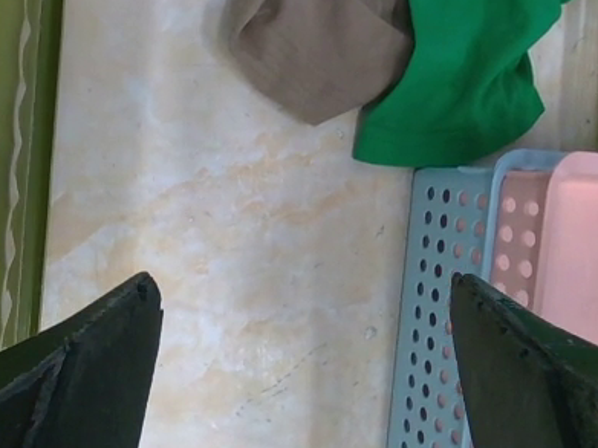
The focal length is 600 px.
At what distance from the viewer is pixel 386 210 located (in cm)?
37.6

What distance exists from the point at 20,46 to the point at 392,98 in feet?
0.643

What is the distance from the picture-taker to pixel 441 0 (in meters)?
0.347

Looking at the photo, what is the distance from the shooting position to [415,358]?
37.6 cm

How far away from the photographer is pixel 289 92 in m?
0.325

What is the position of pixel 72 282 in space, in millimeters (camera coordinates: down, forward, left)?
(29, 302, 114)

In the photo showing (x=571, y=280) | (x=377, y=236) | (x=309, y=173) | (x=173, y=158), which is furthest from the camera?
(x=571, y=280)

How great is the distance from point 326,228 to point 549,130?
0.191m

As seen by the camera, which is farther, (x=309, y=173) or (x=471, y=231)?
(x=309, y=173)

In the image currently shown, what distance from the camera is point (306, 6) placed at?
32.7 centimetres

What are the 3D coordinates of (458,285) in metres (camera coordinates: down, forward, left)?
(0.014, 0.142, -0.038)

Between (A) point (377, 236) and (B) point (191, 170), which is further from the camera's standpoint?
(A) point (377, 236)

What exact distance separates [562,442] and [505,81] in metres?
0.332

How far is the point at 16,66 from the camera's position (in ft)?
0.908

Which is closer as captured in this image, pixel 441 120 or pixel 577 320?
pixel 441 120

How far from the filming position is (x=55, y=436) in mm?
89

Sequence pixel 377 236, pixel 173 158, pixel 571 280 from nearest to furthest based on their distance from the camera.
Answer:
pixel 173 158, pixel 377 236, pixel 571 280

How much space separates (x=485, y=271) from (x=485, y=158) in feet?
0.390

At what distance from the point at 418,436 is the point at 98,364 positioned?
30.1 centimetres

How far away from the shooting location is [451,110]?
36.5cm

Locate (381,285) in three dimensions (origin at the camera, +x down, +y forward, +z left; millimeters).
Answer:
(39, 383, -53)

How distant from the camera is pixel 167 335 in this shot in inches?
12.88

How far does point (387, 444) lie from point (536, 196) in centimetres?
20.4
